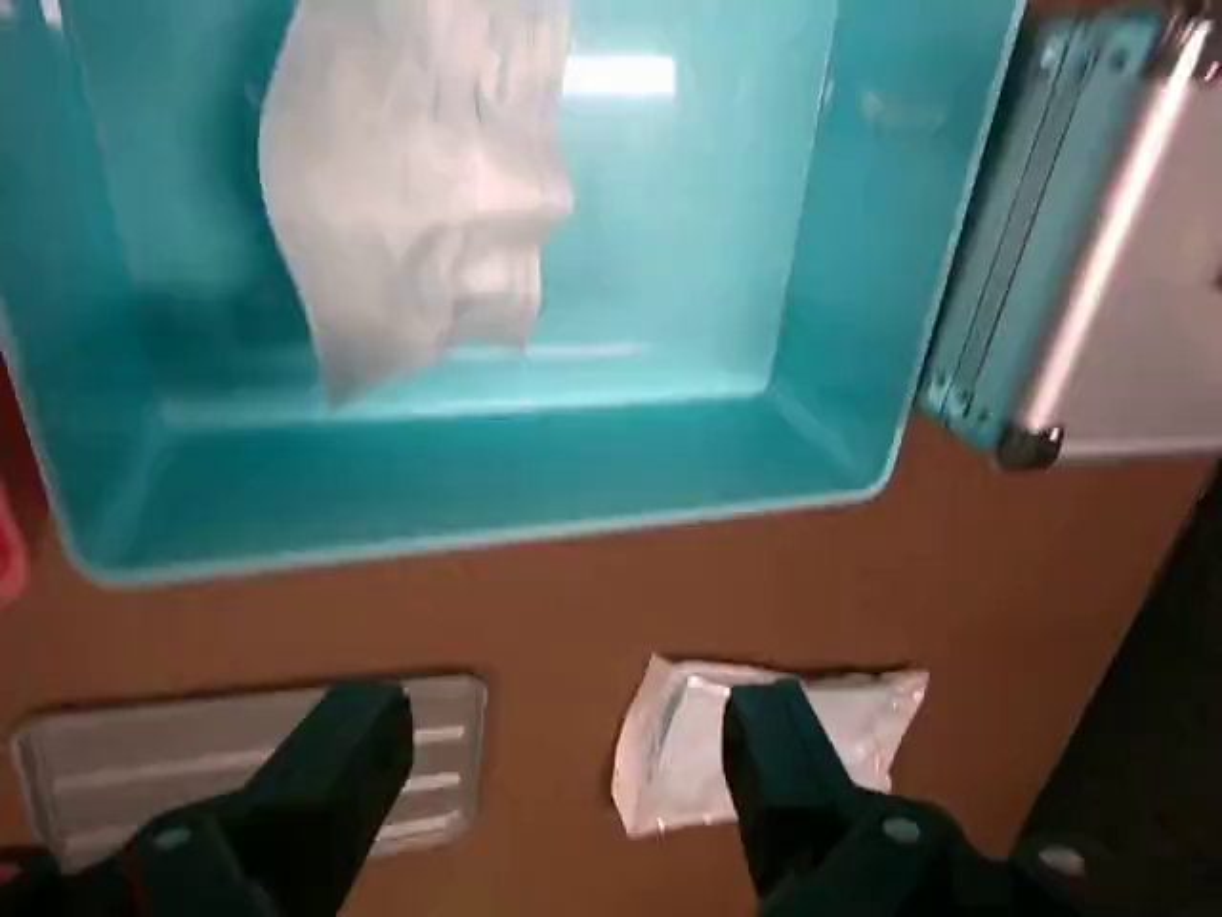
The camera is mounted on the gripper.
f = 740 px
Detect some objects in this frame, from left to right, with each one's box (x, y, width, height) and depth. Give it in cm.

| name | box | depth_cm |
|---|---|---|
| turquoise plastic bin | [0, 0, 1022, 583] | 37.6 |
| red plastic object | [0, 483, 27, 125] | 22.8 |
| clear plastic tray | [11, 674, 476, 195] | 39.3 |
| white plastic packet | [260, 0, 313, 403] | 27.4 |
| white plastic packet | [611, 655, 317, 182] | 51.8 |

